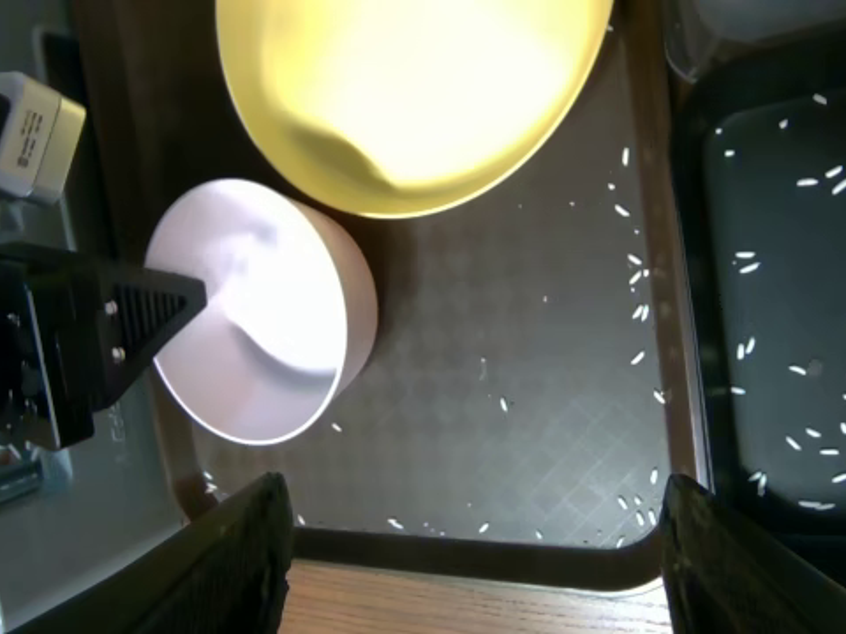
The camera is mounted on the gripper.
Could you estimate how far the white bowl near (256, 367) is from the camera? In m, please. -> about 0.304 m
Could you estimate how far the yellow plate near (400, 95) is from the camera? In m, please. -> about 0.256 m
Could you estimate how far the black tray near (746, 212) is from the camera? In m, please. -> about 0.212 m
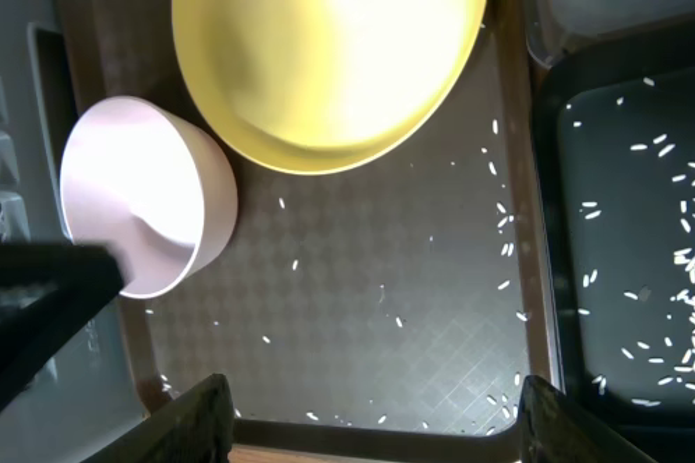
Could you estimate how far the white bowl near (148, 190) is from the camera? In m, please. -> about 0.315 m
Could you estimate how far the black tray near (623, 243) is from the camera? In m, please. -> about 0.212 m
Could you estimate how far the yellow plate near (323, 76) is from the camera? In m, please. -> about 0.256 m
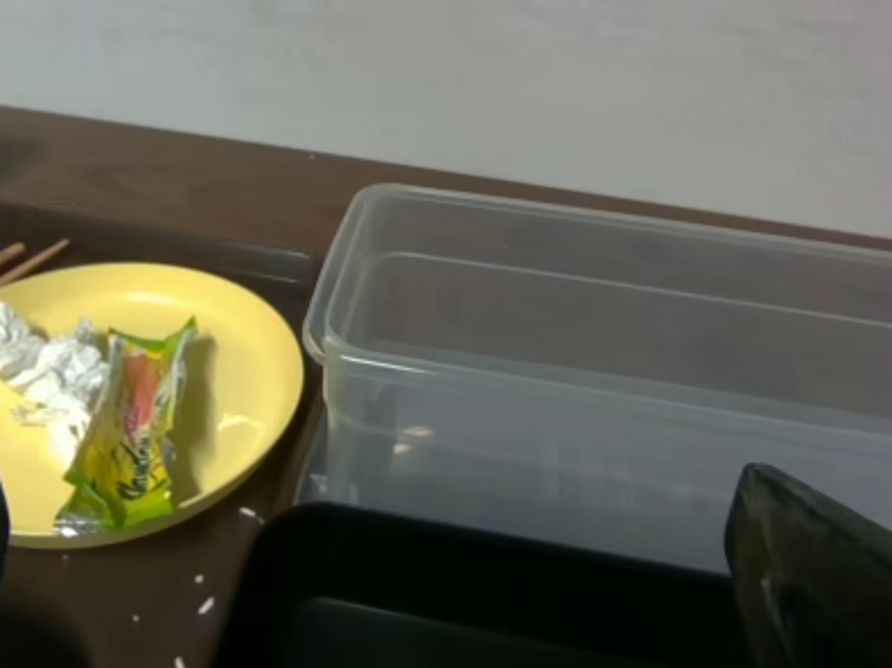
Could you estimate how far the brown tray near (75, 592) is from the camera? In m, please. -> about 0.261 m
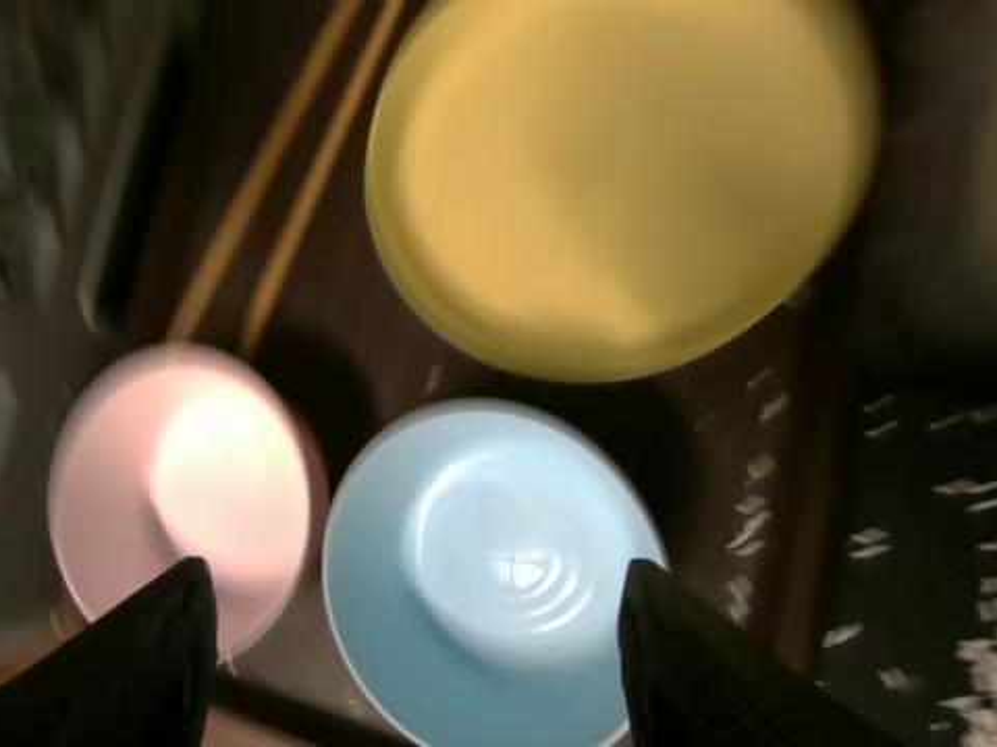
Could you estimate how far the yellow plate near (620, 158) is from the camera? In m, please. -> about 0.278 m
